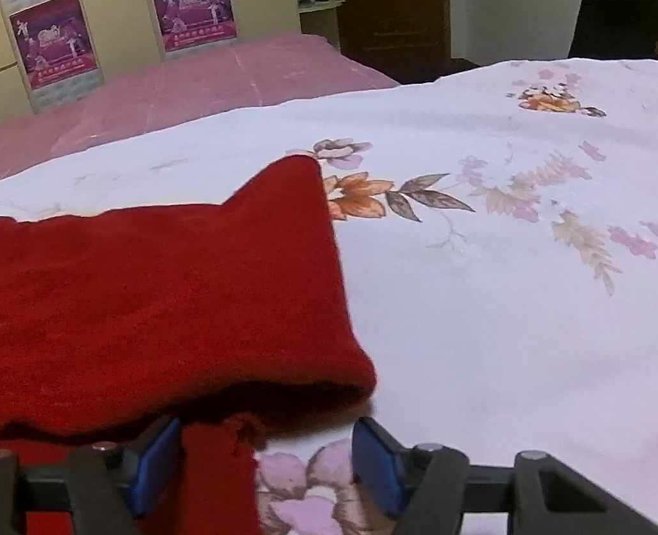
The camera is separated from the pale floral bedsheet @ 538,263 by 23.1 cm.
Looking through the camera, pixel 284,473 is about 15.4 cm away.
In camera coordinates, the pink bed @ 217,76 has a depth of 140.2 cm.
Comparing how far pixel 429,333 and the chair @ 621,12 are from the camera, the farther is the chair @ 621,12.
From the viewpoint of this photo, pixel 215,164 is 34.9 cm away.
The estimated distance from pixel 215,164 to the pink bed @ 217,76 is 120.7 cm.
Measured from the camera, pixel 391,15 sits behind pixel 329,110 by 244.9 cm.
